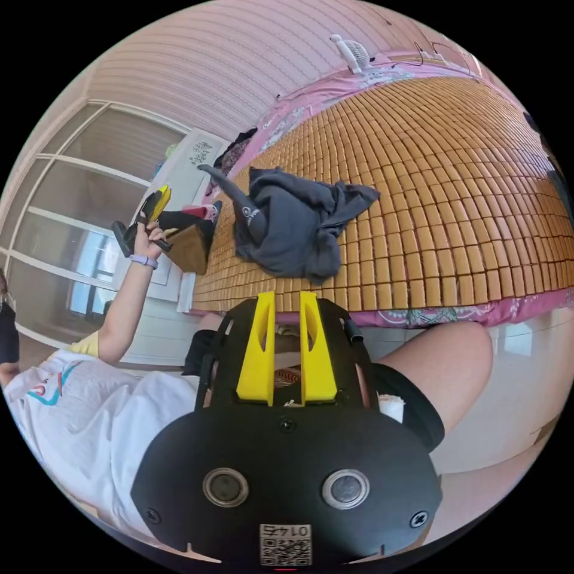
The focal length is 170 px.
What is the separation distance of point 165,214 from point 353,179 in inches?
34.76

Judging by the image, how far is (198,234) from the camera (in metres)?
0.624

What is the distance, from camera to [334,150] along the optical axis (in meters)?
0.320

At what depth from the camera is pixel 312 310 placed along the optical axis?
9.7 cm

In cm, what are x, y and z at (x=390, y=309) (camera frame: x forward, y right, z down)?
(19.9, 13.7, 2.2)

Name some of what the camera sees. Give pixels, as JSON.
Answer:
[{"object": "mat", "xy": [454, 179]}, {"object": "bare knee", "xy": [442, 359]}]

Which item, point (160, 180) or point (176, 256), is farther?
point (160, 180)

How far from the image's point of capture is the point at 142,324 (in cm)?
94.0

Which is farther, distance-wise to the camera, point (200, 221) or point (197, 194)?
point (197, 194)

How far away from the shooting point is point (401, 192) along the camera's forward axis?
0.201 meters

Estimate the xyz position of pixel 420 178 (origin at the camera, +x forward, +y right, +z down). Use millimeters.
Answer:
(178, 211, -183)

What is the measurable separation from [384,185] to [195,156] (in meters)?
1.709

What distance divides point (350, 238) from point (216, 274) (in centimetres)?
49.9

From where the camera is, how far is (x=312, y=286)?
0.943ft

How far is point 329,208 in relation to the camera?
0.268 meters

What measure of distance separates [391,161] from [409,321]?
0.921 ft

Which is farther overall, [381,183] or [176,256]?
[176,256]

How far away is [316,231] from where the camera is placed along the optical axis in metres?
0.284
